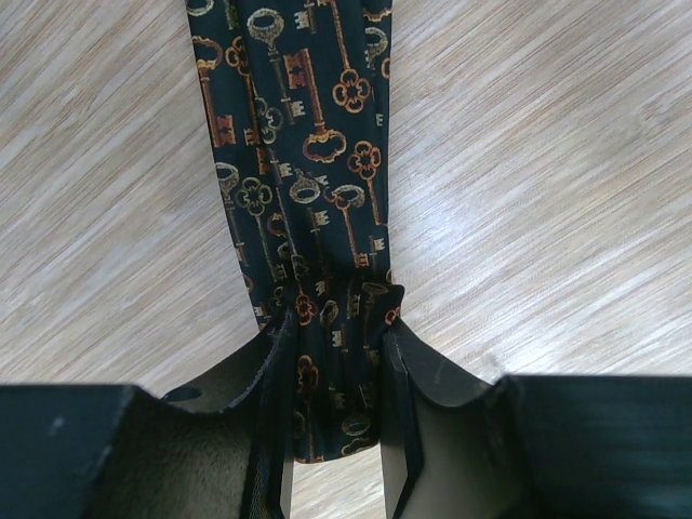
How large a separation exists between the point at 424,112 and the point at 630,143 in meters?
0.069

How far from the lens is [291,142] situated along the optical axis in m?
0.119

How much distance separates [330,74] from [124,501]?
107 mm

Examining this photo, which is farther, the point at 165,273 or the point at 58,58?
the point at 165,273

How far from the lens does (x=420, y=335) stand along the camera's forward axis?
0.164 meters

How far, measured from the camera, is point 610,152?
0.137 m

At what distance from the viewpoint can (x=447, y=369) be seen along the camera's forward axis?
8.7 centimetres

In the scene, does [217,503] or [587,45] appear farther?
[587,45]

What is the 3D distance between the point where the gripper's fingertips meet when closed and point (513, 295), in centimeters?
6.6

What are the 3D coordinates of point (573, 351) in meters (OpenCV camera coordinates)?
(0.092, 0.036, 0.171)

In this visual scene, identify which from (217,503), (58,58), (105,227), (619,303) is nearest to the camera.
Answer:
(217,503)

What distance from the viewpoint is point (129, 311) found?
15.5 centimetres

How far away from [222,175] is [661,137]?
0.460ft

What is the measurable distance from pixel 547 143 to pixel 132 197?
0.135 m

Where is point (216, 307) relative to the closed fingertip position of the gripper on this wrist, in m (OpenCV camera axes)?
(-0.044, -0.001, 0.006)

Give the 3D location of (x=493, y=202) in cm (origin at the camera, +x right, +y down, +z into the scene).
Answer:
(4.9, -2.0, 14.3)

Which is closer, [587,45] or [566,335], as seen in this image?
[587,45]

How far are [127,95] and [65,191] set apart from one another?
0.127ft

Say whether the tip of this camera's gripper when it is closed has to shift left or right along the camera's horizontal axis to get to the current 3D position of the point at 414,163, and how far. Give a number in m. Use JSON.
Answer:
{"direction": "right", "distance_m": 0.025}

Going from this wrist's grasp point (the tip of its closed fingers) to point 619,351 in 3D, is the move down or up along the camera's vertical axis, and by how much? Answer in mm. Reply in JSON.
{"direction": "down", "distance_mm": 19}

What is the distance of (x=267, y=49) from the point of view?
0.111 meters

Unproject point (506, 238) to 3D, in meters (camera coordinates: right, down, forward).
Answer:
(0.056, -0.008, 0.149)

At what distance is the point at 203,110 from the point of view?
127mm

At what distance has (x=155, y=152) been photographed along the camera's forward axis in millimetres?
131

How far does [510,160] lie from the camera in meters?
0.137

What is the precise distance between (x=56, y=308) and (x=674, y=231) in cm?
22.4

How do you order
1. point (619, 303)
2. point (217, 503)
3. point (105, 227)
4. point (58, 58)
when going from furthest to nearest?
point (619, 303) → point (105, 227) → point (58, 58) → point (217, 503)
